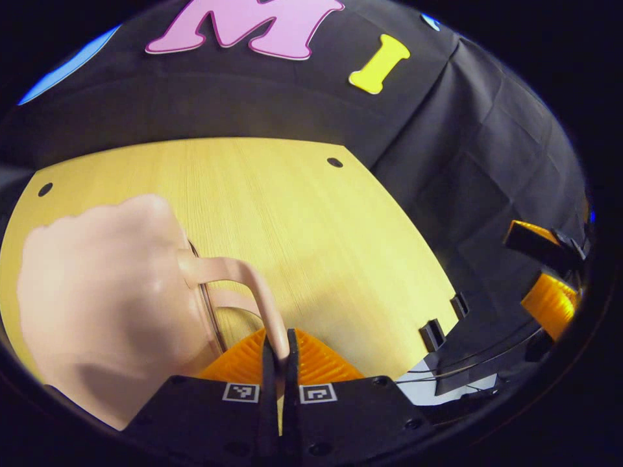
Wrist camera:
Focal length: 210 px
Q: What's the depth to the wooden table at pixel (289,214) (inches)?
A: 14.4 inches
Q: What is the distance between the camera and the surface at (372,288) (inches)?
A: 13.3 inches
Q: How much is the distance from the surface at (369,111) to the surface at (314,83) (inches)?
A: 9.2 inches
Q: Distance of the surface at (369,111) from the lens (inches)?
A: 20.8 inches
